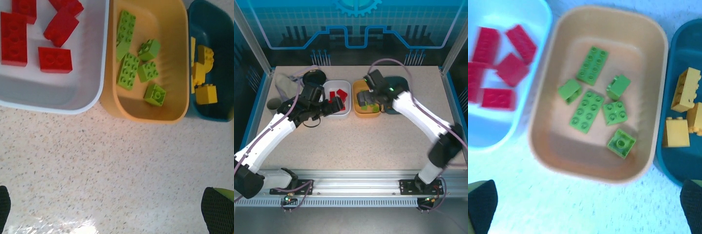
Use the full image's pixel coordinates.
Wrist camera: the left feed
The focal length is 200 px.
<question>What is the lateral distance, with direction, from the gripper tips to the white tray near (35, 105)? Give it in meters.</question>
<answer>Approximately 0.082 m to the left.</answer>
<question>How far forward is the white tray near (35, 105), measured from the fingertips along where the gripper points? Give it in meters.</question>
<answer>0.151 m in the pointing direction.</answer>
